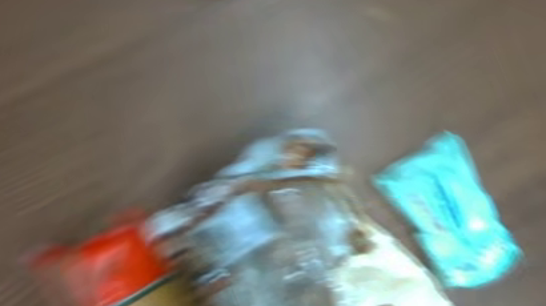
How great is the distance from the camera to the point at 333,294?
1.120 ft

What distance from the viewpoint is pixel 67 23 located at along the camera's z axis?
0.377 meters

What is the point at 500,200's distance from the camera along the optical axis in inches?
14.46

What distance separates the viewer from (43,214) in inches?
14.63

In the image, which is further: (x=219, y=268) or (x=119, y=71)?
(x=119, y=71)

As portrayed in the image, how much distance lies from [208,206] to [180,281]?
72 millimetres

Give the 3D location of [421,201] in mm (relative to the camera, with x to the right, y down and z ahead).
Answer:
(123, 40, 346)

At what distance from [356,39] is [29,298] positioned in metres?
0.349

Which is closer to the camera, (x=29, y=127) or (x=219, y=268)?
(x=219, y=268)

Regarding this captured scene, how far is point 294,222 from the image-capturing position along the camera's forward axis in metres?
0.341

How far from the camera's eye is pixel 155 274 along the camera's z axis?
13.53 inches

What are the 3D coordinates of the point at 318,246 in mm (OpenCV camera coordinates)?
(37, 76, 343)

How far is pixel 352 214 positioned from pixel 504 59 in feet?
0.642

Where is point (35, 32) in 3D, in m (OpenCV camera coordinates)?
(-0.191, -0.097, 0.377)

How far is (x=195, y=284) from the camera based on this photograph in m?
0.360

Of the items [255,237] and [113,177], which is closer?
[255,237]

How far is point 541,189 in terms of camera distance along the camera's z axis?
1.204ft

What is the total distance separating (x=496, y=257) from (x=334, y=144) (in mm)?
164

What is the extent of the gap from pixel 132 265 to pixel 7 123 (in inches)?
6.24

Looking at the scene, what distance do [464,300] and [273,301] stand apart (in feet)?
0.566

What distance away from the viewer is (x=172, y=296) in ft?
1.143
